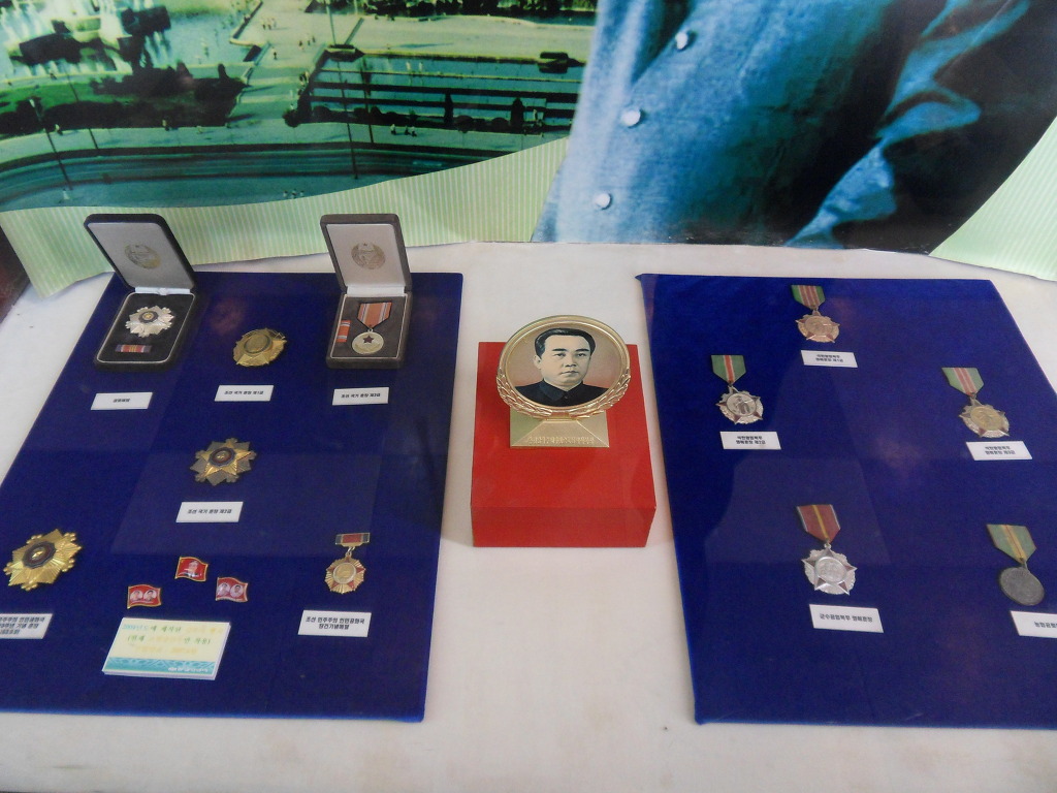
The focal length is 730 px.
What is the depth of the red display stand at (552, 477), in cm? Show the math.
Edge pixels: (499, 342), (499, 547)
Physical span ≈ 19.9 cm
Apparent span = 547 - 342 = 205 px
Distance from the camera = focal length × physical span / apparent span = 730 × 19.9 / 205 = 70.9 cm
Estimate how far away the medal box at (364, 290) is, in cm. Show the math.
Edge pixels: (364, 214), (371, 368)
Physical span ≈ 16.8 cm
Apparent span = √((371 - 364)² + (368 - 214)²) = 154 px
Distance from the camera = focal length × physical span / apparent span = 730 × 16.8 / 154 = 79.6 cm
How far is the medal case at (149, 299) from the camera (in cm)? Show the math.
Edge pixels: (141, 214), (141, 367)
Physical span ≈ 16.6 cm
Apparent span = 367 - 214 = 153 px
Distance from the camera = focal length × physical span / apparent span = 730 × 16.6 / 153 = 79.2 cm
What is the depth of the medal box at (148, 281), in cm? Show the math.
Edge pixels: (141, 214), (141, 367)
Physical span ≈ 16.6 cm
Apparent span = 367 - 214 = 153 px
Distance from the camera = focal length × physical span / apparent span = 730 × 16.6 / 153 = 79.2 cm
